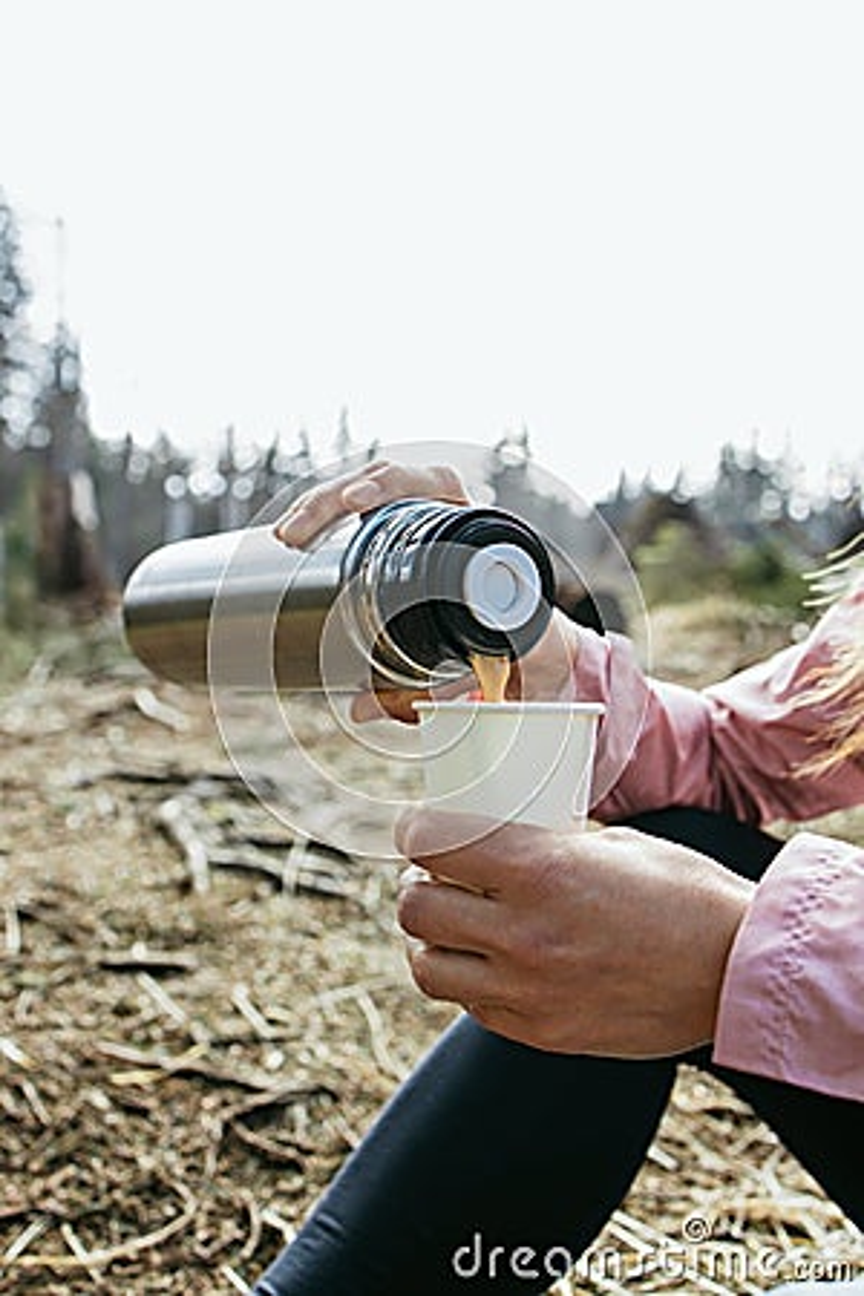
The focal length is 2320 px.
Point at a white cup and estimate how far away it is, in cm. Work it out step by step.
Position in the image: (511, 758)
Opposite edges: (421, 750), (591, 770)
Apparent size = sqrt((591 - 421)**2 + (770 - 750)**2) = 171 px
Physical size ~ 7.3 cm
Depth = focal length * physical size / apparent size = 2320 * 7.3 / 171 = 99.0 cm
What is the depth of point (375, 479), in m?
1.10
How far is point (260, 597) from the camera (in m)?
1.12
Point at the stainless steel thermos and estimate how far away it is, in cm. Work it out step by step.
Position in the image: (344, 600)
Opposite edges: (125, 623), (551, 577)
Apparent size = sqrt((551 - 125)**2 + (623 - 577)**2) = 428 px
Physical size ~ 19.4 cm
Depth = focal length * physical size / apparent size = 2320 * 19.4 / 428 = 105.2 cm
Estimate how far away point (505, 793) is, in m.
0.99
